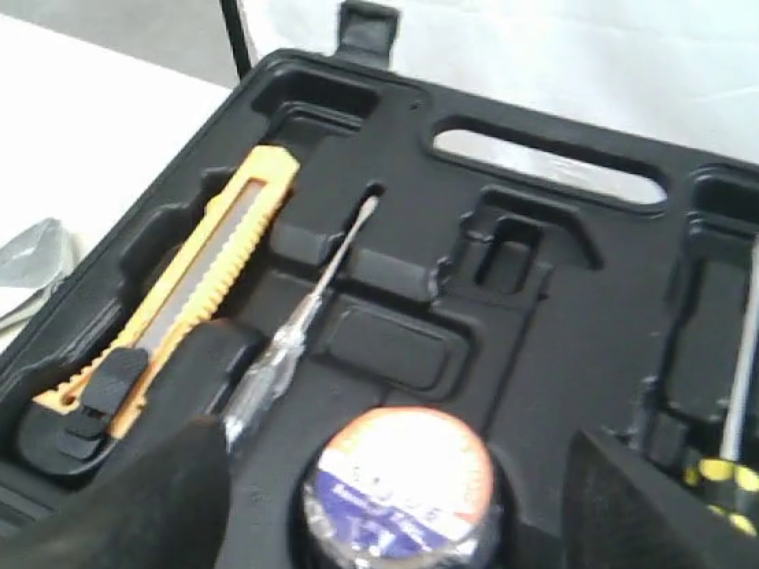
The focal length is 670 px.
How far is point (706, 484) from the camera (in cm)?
19.8
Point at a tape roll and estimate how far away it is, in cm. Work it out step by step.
Location: (399, 510)
Edge pixels: (306, 524), (493, 487)
Apparent size = √((493 − 306)² + (524 − 487)²) = 191 px
True size ≈ 5.1 cm
Depth = focal length × true size ÷ apparent size = 670 × 5.1 ÷ 191 = 17.9 cm
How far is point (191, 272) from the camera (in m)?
0.249
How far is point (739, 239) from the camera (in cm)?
25.4
